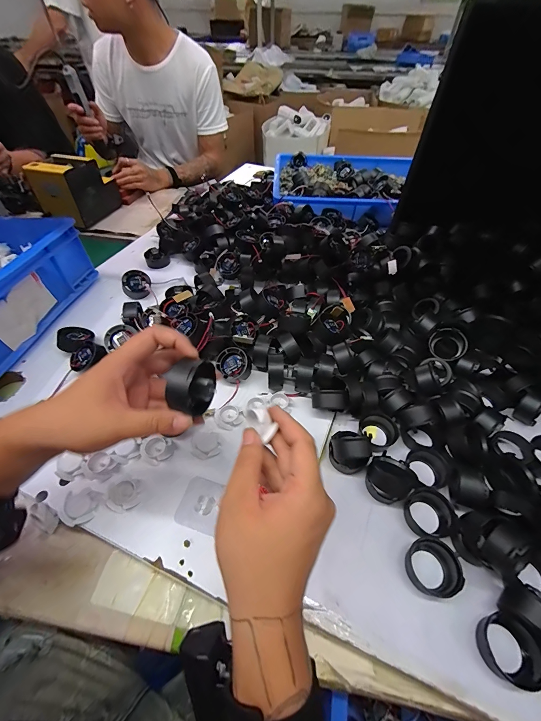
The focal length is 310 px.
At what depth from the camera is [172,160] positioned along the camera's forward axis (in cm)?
115.3

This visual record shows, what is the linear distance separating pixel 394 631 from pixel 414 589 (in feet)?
0.15

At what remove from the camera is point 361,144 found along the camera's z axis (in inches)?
71.95

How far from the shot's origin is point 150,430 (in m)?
0.27

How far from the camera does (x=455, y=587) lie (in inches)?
12.41

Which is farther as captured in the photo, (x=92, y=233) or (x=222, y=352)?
(x=92, y=233)

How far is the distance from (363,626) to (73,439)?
33.5cm

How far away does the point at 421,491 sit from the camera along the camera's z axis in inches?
14.86

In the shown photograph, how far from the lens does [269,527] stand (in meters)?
0.21

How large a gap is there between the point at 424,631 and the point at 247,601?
0.23m

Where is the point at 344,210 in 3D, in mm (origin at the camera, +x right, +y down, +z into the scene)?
(191, -388, 794)

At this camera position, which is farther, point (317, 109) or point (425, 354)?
point (317, 109)

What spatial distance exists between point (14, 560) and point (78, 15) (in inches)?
88.29

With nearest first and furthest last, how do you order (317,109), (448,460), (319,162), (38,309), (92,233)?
(448,460)
(38,309)
(92,233)
(319,162)
(317,109)

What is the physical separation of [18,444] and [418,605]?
415 millimetres

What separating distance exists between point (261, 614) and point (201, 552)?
16.5 centimetres

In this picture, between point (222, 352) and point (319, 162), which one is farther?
point (319, 162)

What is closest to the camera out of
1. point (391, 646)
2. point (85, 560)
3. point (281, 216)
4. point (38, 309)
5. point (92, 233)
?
point (391, 646)

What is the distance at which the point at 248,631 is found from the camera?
20.0 cm

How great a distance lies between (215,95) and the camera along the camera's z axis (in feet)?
3.33

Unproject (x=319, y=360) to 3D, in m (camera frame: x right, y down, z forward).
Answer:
(0.074, 0.000, 0.465)

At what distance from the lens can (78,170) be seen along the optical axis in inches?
31.73

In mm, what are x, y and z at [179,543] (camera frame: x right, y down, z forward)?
(-102, 207, 348)
